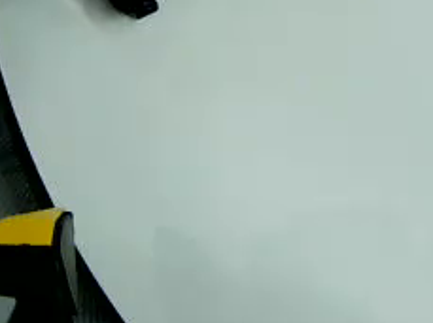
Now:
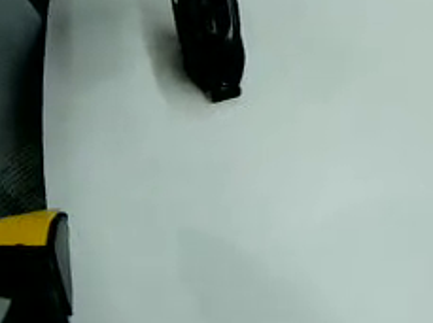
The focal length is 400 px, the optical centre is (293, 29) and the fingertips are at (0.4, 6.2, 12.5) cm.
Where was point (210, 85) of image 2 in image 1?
[133, 8]
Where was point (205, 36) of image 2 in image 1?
out of view
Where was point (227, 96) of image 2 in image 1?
[148, 12]
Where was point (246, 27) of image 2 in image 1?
out of view
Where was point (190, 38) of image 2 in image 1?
out of view
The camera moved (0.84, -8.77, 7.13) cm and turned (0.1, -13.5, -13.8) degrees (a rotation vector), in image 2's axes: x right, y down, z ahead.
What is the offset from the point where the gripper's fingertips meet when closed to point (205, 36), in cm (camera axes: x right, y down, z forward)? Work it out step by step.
Same point in image 1: out of view, so can't triangulate
Depth by eye ≈ 28.8 cm
Right of the camera = (x - centre x) × depth / focal length = (205 - 293) × 28.8 / 400 = -6.3 cm
Down from the camera = (y - centre y) × depth / focal length = (36 - 29) × 28.8 / 400 = 0.5 cm
From the fingertips = (right, down, depth) - fingertips = (-6.3, 0.5, 28.8) - (0.4, 6.2, 12.5) = (-6.7, -5.7, 16.3) cm
Between the fingers? no
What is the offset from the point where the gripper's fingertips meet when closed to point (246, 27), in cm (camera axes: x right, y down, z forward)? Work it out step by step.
Same point in image 1: out of view, so can't triangulate
Depth by eye ≈ 37.5 cm
Right of the camera = (x - centre x) × depth / focal length = (246 - 293) × 37.5 / 400 = -4.4 cm
Down from the camera = (y - centre y) × depth / focal length = (27 - 29) × 37.5 / 400 = -0.2 cm
From the fingertips = (right, down, depth) - fingertips = (-4.4, -0.2, 37.5) - (0.4, 6.2, 12.5) = (-4.8, -6.4, 25.0) cm
Between the fingers? no
